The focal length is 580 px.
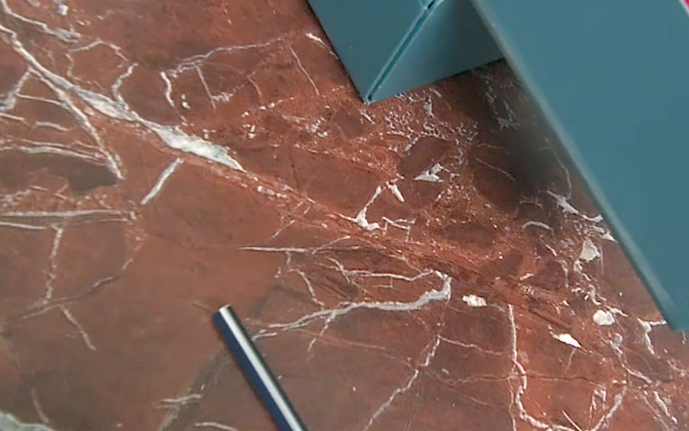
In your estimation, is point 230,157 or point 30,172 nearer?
point 30,172

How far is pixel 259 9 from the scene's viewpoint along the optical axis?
0.869 ft

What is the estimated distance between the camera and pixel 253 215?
8.91 inches

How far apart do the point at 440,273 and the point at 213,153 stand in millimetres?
105

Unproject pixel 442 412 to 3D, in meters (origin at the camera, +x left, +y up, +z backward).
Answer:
(-0.039, -0.070, -0.226)

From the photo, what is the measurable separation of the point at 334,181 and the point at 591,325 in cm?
13.8

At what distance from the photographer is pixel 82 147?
212 mm

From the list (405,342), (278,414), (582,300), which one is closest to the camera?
(278,414)

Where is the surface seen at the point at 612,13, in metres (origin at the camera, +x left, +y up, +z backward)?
(-0.076, 0.054, -0.154)

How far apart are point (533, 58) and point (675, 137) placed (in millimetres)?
49

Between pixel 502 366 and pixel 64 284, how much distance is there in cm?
16.7

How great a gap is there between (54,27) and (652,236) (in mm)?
223

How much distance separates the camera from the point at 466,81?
29.8 centimetres

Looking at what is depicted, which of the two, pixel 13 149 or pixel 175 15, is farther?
pixel 175 15

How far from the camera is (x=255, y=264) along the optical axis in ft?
0.721

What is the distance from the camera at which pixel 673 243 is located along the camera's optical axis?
0.546 ft

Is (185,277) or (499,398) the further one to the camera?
(499,398)

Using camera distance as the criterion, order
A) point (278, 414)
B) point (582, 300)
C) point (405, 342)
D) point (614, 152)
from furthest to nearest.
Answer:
1. point (582, 300)
2. point (405, 342)
3. point (278, 414)
4. point (614, 152)

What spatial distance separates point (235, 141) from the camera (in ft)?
0.772

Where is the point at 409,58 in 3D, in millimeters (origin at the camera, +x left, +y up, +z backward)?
(-28, 62, -235)

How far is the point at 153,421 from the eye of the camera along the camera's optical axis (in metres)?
0.190

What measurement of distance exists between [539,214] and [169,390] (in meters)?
0.183

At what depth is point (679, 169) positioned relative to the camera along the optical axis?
0.514 feet
